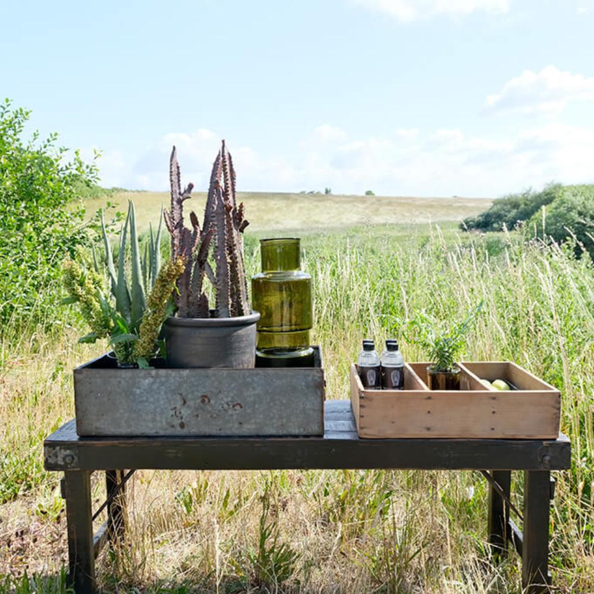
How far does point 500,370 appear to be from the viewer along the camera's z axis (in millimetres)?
2008

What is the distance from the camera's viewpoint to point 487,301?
3.65m

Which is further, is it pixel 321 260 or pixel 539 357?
pixel 321 260

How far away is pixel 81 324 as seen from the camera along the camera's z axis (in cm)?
536

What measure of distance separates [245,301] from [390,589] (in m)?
1.11

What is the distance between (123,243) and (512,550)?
1.70 meters

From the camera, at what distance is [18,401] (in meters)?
3.50

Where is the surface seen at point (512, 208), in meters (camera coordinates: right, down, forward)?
(9.16, -3.77, 25.97)

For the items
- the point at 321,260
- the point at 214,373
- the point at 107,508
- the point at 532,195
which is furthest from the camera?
the point at 532,195

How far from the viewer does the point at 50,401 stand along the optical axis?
11.4 ft

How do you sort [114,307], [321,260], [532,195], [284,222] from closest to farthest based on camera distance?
[114,307]
[321,260]
[532,195]
[284,222]

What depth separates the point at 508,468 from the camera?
1.60 m

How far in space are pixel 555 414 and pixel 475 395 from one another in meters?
0.22

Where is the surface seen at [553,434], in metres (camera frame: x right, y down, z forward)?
(0.68, 0.36, 1.61)

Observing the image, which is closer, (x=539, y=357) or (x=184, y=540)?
(x=184, y=540)

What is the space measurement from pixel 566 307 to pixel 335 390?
4.04 feet

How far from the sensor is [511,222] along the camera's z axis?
995 inches

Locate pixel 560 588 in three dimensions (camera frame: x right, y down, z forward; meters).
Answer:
(0.92, 1.02, 2.14)

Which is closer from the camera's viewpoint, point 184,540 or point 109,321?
point 109,321

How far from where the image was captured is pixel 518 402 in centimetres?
160

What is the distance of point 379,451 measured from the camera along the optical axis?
5.21 ft

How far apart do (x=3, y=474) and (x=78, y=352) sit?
1.63 metres

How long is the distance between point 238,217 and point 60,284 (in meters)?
4.56
